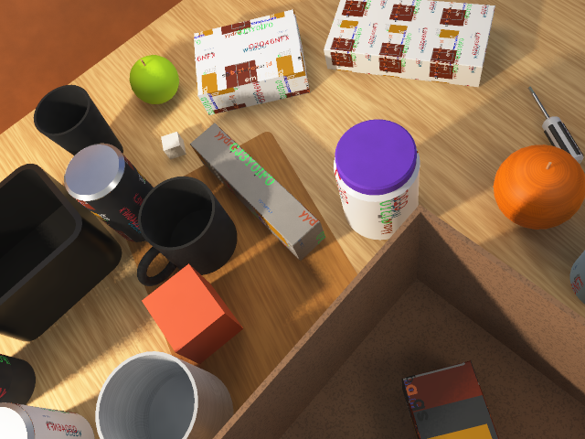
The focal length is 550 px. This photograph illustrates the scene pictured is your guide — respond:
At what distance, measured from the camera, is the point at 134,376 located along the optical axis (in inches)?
20.06

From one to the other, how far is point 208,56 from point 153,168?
6.20 inches

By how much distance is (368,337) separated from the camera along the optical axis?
0.55 m

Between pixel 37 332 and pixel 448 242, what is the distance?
463 mm

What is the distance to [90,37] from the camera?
743 mm

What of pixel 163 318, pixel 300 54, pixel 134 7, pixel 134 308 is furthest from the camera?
pixel 134 7

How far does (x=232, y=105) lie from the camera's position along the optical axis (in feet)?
2.27

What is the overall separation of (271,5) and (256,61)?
0.14m

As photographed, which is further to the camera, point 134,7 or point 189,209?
point 134,7

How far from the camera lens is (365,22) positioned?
2.193ft

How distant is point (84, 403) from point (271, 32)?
0.48 meters

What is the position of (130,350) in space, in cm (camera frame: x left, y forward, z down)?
(17.7, 59.5, 14.3)

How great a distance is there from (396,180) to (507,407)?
23.3 centimetres

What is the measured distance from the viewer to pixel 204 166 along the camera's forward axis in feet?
2.21

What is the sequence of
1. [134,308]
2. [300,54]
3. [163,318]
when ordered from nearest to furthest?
1. [163,318]
2. [134,308]
3. [300,54]

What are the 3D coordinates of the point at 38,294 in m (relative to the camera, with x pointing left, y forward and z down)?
(0.267, 0.576, 0.079)

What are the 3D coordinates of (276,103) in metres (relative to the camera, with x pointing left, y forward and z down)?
(0.020, 0.691, -0.146)

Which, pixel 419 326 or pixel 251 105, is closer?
pixel 419 326

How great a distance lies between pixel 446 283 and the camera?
50.6 centimetres

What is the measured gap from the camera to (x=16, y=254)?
669mm

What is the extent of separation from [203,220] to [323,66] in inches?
9.94

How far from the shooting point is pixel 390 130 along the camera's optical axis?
1.655ft
